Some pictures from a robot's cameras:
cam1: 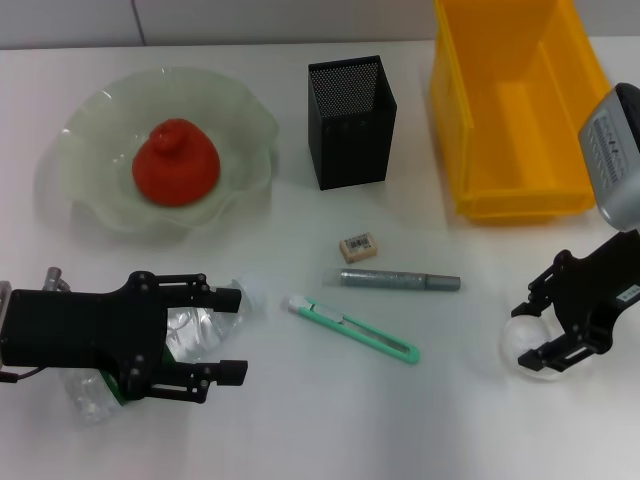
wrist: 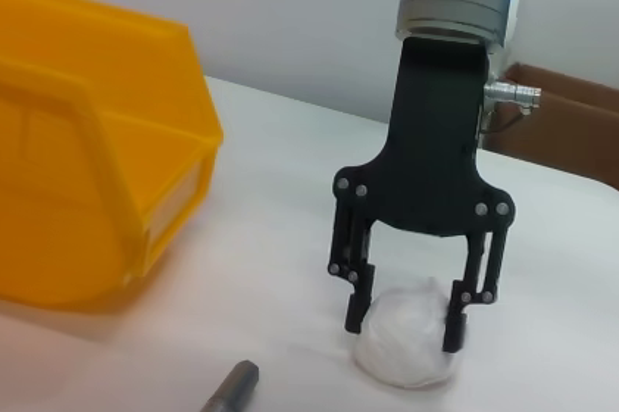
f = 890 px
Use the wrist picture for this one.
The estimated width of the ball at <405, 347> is 0.045m.
